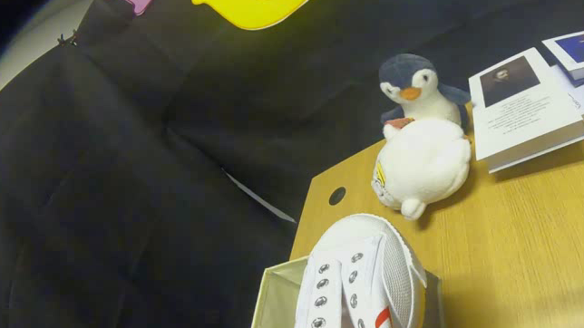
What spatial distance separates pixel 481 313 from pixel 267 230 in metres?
0.922

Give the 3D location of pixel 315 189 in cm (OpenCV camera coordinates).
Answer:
(6.7, 8.6, 87.0)

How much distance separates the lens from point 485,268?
289 millimetres

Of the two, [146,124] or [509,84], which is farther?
[146,124]

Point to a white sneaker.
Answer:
(355, 287)

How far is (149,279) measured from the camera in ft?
2.638

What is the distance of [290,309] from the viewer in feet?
1.243

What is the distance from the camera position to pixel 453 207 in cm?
40.4

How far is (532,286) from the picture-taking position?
0.221 m

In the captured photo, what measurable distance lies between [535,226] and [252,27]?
0.771 meters

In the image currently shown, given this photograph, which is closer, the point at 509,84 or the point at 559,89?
the point at 559,89

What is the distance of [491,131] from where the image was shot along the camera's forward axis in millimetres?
359

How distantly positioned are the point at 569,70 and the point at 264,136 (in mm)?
828

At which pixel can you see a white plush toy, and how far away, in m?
[423,165], 0.404 m

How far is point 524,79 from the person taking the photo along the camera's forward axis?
14.34 inches

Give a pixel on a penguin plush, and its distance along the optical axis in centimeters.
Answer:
(415, 91), 45.5 centimeters

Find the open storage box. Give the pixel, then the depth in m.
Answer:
(259, 323), 0.343 m

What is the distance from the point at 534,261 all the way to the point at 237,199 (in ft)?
3.222

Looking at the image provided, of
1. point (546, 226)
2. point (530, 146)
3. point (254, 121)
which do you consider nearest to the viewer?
point (546, 226)

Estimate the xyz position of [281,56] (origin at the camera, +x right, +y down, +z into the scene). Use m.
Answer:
(-0.047, -0.322, 0.740)

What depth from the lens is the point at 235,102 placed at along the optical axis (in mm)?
894
